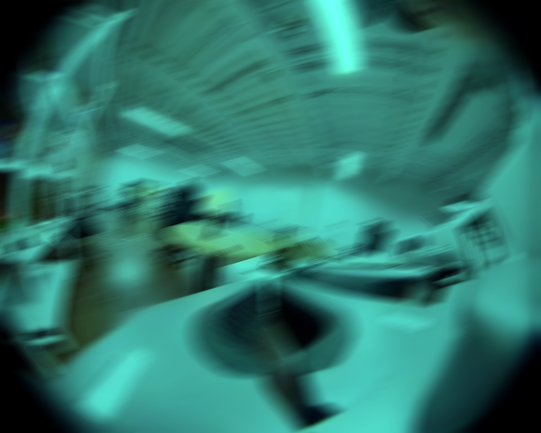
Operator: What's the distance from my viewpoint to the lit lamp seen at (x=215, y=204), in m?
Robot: about 0.83 metres
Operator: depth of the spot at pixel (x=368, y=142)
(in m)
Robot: about 2.23 metres
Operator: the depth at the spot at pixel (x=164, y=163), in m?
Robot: about 4.19 metres
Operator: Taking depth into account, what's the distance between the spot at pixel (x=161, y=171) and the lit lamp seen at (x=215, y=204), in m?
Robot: about 5.75 metres
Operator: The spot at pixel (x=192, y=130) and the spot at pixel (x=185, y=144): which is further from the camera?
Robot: the spot at pixel (x=185, y=144)
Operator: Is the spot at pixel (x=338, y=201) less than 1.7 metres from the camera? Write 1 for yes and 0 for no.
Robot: 0
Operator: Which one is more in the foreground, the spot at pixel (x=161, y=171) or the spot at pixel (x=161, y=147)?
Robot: the spot at pixel (x=161, y=147)
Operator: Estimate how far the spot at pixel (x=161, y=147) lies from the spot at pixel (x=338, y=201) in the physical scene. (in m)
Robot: about 6.52 metres
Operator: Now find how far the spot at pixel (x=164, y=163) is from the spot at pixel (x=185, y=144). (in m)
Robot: about 1.48 metres
